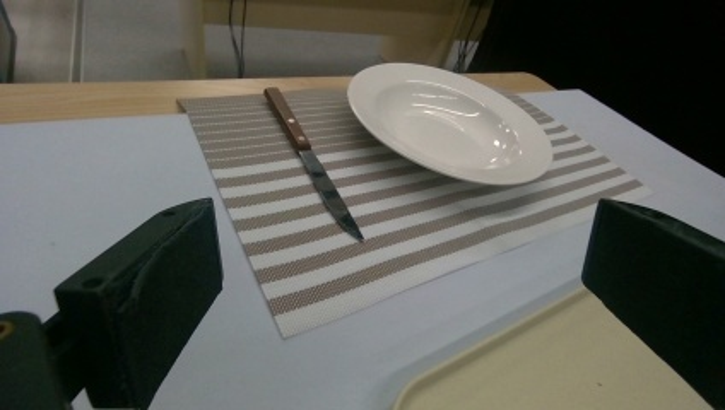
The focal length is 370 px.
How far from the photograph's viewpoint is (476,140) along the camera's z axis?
1.322 ft

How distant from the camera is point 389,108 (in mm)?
395

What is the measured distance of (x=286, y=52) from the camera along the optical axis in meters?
2.072

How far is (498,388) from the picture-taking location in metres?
0.210

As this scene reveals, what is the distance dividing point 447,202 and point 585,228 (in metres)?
0.140

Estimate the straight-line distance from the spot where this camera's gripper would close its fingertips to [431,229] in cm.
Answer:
19.3

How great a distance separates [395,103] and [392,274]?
220 mm

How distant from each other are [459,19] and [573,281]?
171.8 cm

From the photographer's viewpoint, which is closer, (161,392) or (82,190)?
(161,392)

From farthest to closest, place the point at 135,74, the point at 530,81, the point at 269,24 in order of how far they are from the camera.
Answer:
1. the point at 135,74
2. the point at 269,24
3. the point at 530,81

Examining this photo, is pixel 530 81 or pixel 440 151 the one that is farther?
pixel 530 81

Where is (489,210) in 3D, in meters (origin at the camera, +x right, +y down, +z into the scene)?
(0.114, 0.005, 0.332)

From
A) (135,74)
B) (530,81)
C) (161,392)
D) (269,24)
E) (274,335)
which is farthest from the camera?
(135,74)

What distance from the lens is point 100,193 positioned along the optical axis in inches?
9.82

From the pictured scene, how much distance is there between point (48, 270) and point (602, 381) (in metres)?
0.333

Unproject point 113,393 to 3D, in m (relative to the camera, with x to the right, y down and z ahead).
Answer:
(-0.039, 0.030, 0.058)

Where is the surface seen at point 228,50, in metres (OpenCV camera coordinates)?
(-0.664, -0.766, 1.824)

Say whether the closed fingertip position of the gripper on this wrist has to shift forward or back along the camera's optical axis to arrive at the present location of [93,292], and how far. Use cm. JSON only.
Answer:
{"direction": "back", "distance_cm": 5.8}

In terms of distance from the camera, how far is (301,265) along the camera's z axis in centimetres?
24.4

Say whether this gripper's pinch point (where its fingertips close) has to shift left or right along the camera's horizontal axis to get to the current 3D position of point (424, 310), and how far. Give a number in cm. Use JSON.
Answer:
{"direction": "right", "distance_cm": 3.1}

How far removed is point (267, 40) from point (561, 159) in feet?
6.776

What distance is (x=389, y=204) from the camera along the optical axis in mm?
308

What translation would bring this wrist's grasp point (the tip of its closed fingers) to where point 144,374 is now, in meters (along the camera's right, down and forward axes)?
(-0.046, 0.026, -0.050)

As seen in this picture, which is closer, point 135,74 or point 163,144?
point 163,144

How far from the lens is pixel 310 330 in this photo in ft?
0.700

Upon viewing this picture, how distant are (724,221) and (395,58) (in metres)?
2.005

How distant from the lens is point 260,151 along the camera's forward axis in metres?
0.320
